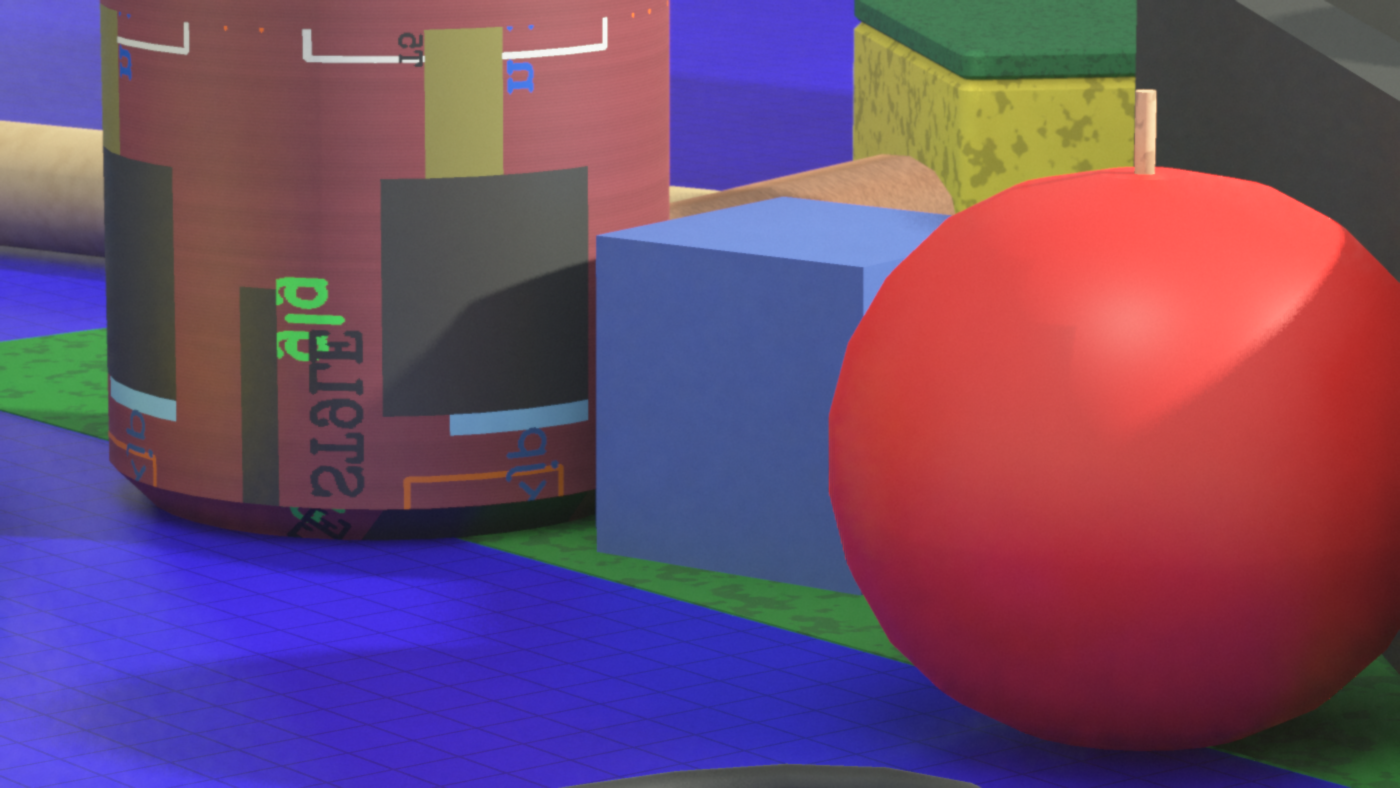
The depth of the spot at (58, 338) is 896 millimeters.
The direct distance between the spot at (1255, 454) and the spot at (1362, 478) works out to 15 millimeters.
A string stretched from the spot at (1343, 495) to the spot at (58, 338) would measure 368 millimeters.
